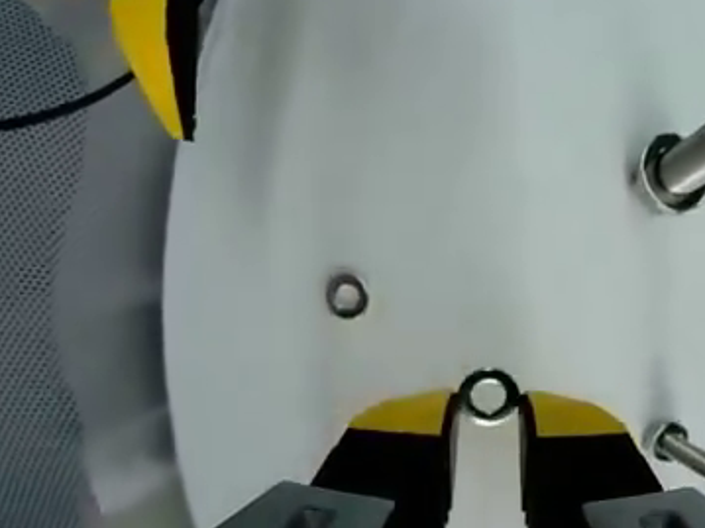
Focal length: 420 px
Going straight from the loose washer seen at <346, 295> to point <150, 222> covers 13.4 centimetres.
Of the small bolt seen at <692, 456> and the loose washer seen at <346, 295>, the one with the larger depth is the loose washer.
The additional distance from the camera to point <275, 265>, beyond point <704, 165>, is 8.9 centimetres.
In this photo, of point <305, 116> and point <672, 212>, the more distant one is point <305, 116>.
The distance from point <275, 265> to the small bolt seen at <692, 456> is 19.1 centimetres.
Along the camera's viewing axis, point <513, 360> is 15.9 centimetres out.
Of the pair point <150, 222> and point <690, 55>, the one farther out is point <150, 222>.
